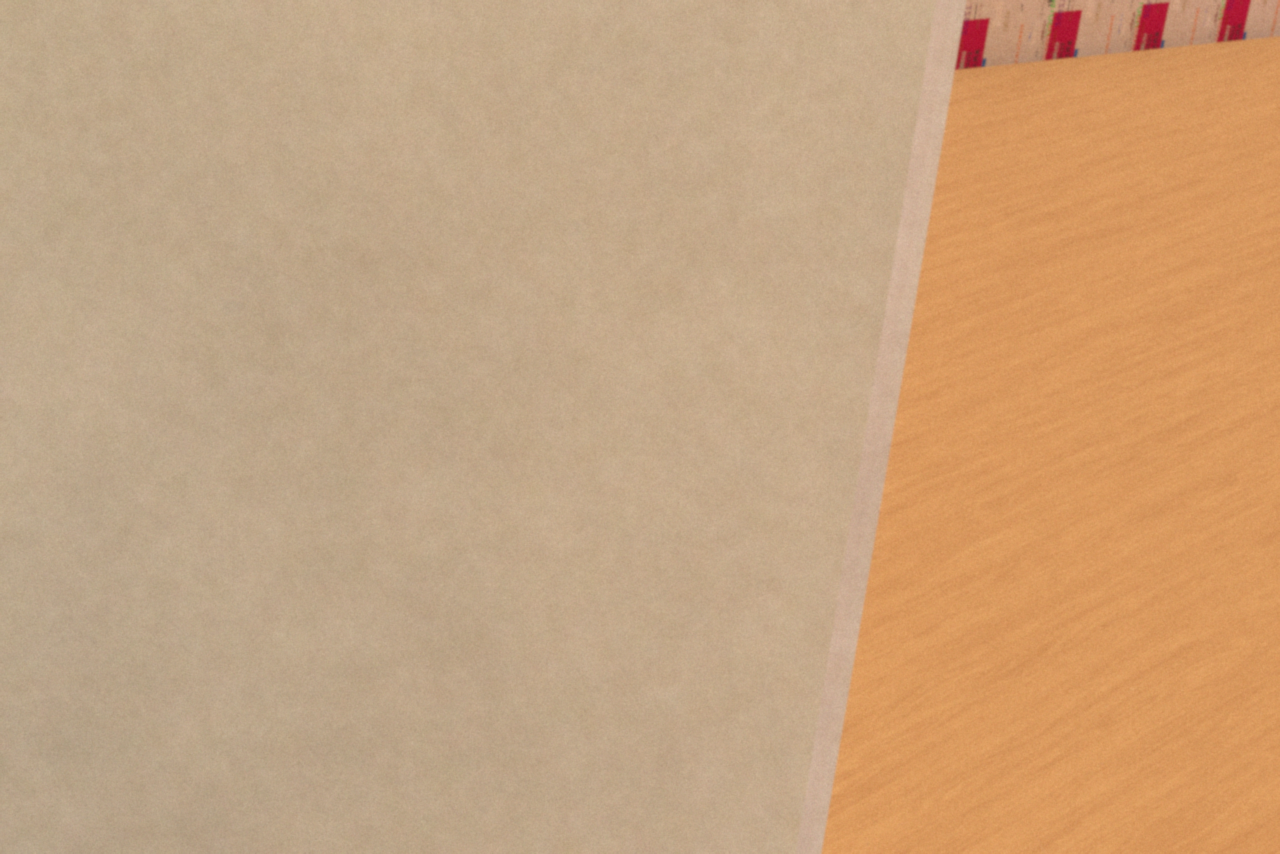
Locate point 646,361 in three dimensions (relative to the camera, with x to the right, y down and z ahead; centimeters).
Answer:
(0.1, -0.7, 26.5)

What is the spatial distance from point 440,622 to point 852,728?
1671 mm

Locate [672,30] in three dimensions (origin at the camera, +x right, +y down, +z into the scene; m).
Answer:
(0.003, -0.042, 0.249)

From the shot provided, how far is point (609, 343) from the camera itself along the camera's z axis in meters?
0.26

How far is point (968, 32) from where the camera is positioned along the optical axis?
3.70 metres

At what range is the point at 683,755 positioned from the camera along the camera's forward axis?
286 millimetres

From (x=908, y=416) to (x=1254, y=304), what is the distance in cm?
64.5

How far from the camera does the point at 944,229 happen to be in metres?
3.04

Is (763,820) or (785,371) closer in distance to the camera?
(785,371)

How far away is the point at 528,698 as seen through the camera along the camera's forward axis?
284 millimetres

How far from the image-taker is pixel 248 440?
0.27 metres

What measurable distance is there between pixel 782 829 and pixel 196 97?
113 millimetres

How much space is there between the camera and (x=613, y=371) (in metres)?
0.27

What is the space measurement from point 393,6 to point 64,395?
60 mm

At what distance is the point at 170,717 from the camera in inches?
11.30

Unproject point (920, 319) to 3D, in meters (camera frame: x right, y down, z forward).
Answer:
(0.325, -0.125, 2.748)

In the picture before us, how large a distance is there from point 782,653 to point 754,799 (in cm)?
2.1

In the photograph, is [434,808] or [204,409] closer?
[204,409]

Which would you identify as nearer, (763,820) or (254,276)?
(254,276)

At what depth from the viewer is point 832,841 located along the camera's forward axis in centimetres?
177.7

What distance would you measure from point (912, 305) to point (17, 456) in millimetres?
104
